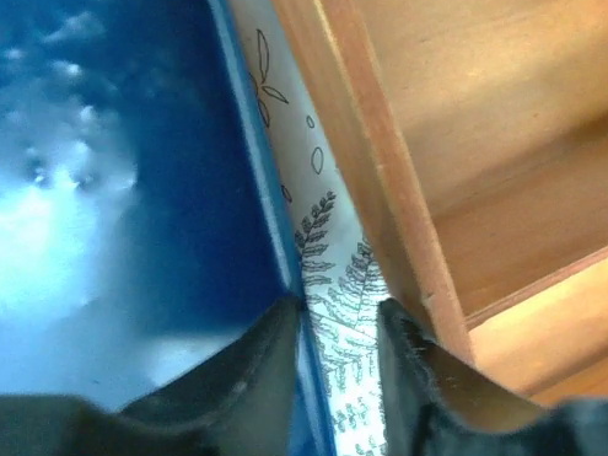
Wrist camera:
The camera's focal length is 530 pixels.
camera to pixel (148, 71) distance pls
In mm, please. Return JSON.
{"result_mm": 121}
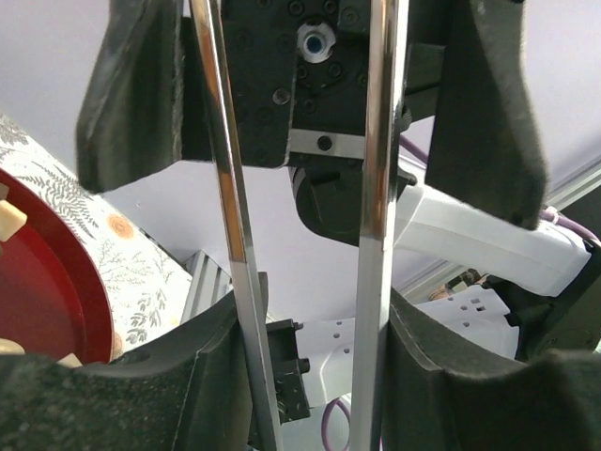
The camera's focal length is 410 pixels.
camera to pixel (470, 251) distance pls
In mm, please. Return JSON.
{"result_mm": 300}
